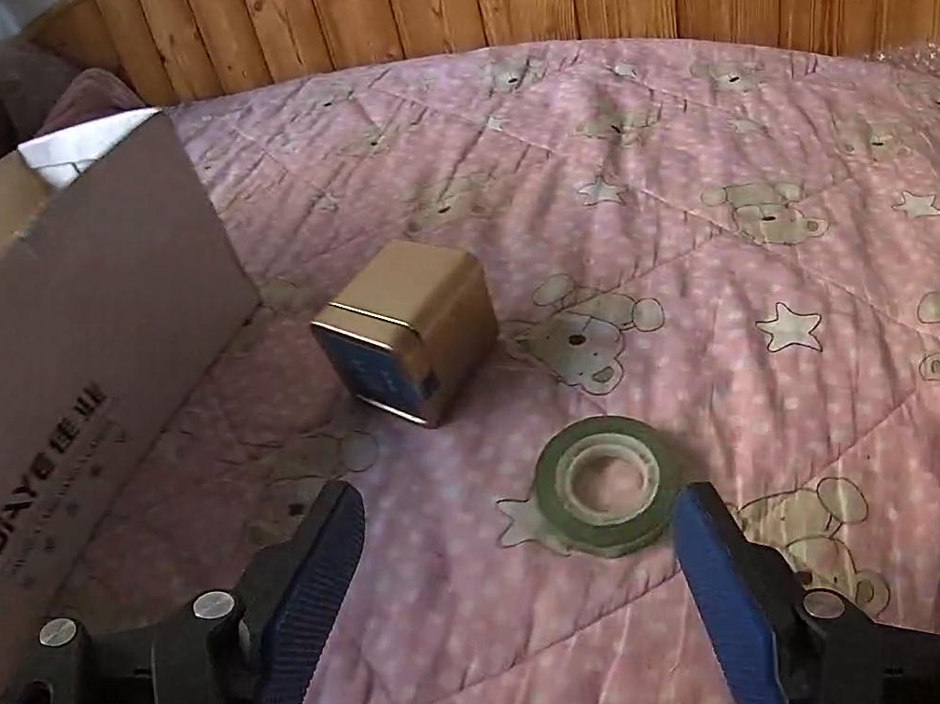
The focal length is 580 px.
(1) Does the gold square tin have a width larger than 3 inches?
Solution: no
(2) How far is the gold square tin from me, looking through this camera (inches)?
Solution: 7.4
(3) Quick check: how far is the flat-lying green tape roll at (603, 488) from the gold square tin at (405, 343) (inches)?
Solution: 3.2
